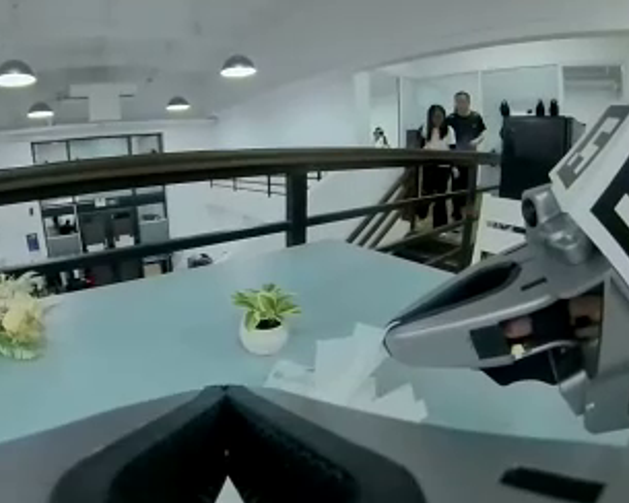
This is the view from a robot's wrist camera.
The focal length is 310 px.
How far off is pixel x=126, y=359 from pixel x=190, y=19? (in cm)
Approx. 510.1 cm.
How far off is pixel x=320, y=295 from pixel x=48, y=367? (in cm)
Approx. 44.2 cm.
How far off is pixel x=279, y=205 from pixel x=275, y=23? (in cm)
Approx. 295.0 cm.
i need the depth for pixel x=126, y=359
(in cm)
Approx. 33.3 cm.
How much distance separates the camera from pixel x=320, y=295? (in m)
Approx. 0.568 m.
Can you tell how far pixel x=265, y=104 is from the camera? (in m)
Approx. 5.148 m.
